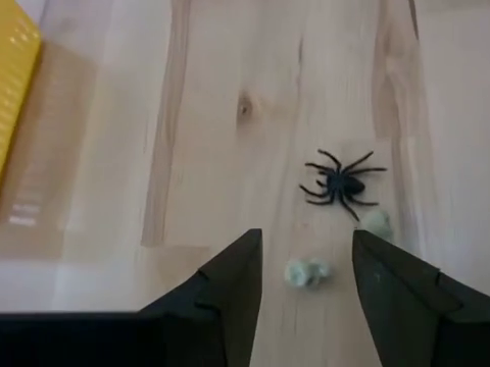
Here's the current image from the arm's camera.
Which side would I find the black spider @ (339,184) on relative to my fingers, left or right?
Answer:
right
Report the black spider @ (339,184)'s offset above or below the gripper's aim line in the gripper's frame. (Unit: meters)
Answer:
up by 0.009
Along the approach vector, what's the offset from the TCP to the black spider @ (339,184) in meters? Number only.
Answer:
0.036
